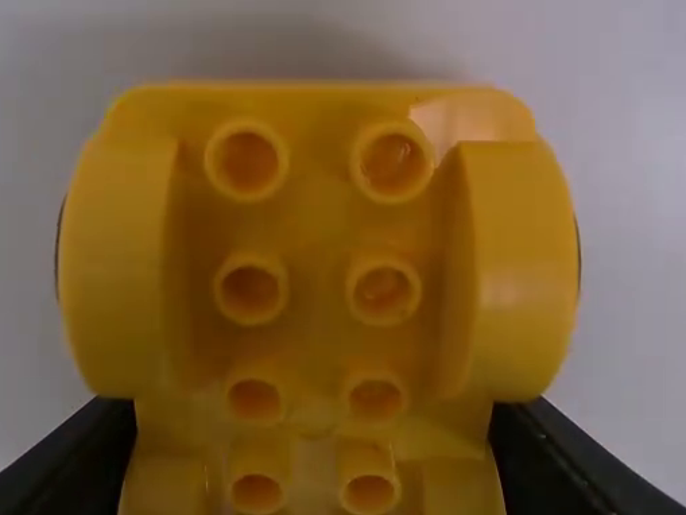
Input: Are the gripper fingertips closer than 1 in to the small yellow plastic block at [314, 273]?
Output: nope
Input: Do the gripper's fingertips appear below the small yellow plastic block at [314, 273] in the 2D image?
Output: yep
